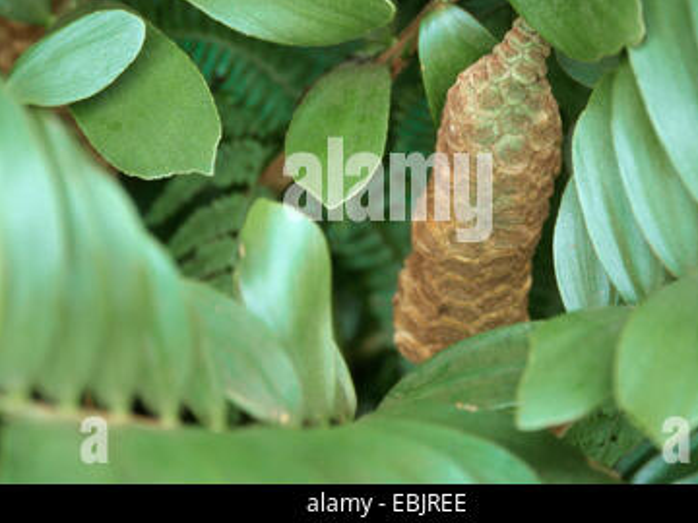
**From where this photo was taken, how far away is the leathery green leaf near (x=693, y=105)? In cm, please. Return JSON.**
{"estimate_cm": 53.7}

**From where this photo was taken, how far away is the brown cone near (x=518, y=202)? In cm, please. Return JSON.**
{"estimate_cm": 60.6}

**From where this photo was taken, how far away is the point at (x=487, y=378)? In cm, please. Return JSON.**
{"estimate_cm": 57.0}

